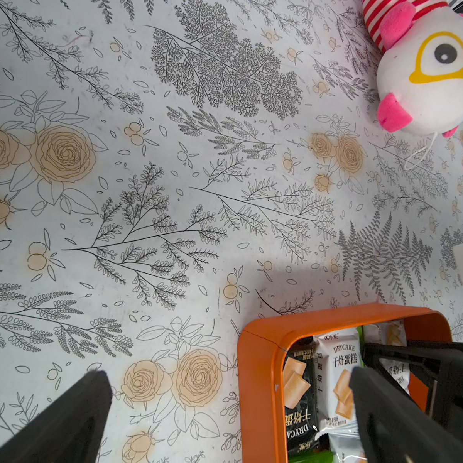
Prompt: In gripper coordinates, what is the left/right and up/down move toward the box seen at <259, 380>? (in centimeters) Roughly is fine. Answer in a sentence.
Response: Shift 2 cm right and 8 cm down.

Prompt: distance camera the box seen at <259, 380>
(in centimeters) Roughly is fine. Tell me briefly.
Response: Approximately 18 cm.

